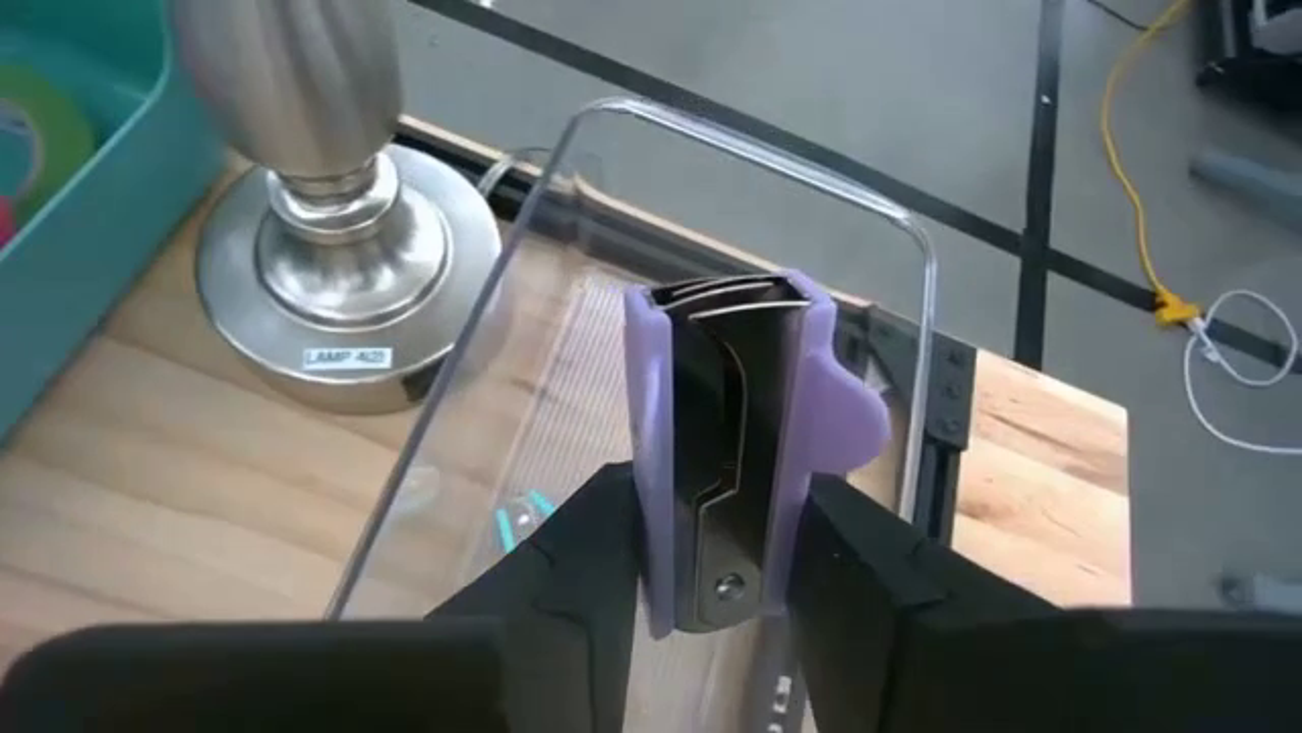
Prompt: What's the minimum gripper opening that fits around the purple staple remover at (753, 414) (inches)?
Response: 1.3 inches

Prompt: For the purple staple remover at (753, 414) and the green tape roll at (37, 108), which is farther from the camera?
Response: The green tape roll

